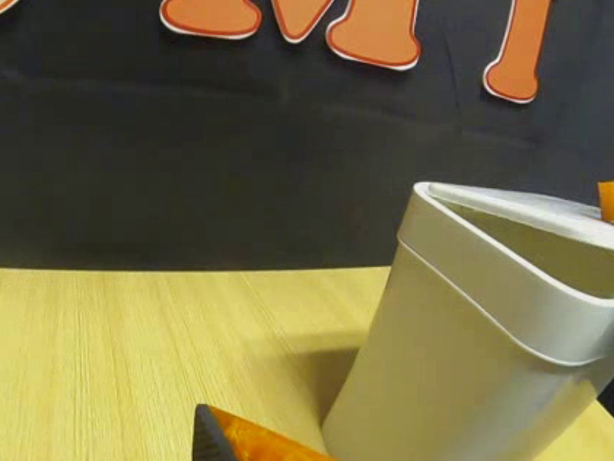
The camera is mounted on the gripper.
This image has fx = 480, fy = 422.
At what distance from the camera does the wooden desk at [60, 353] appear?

roughly 47.3 cm

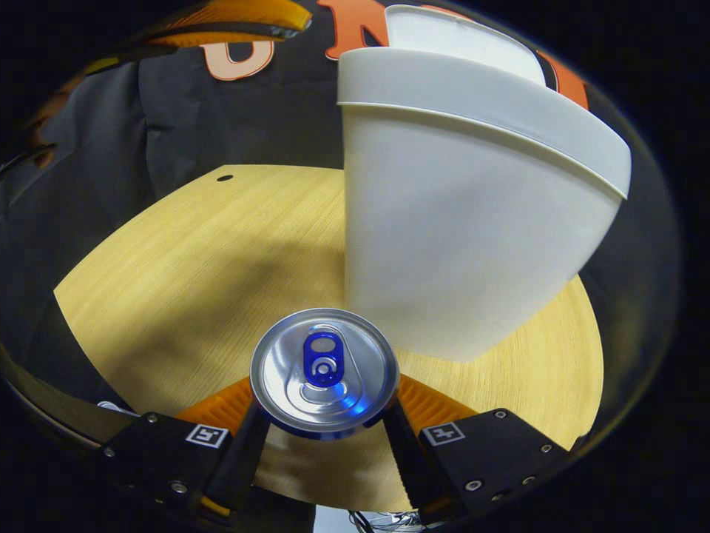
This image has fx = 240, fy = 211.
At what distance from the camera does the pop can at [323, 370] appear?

roughly 9.6 cm

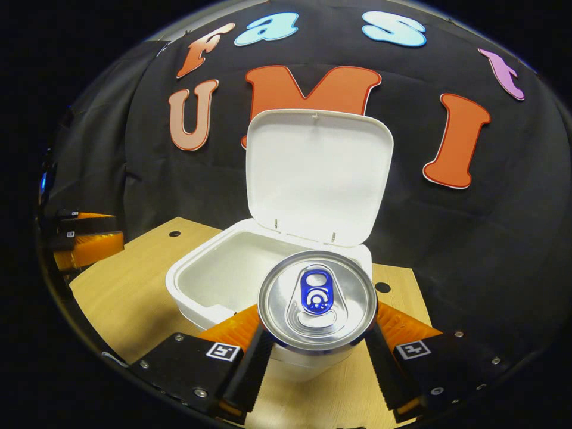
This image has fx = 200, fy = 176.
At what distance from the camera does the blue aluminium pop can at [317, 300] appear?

roughly 9.5 cm

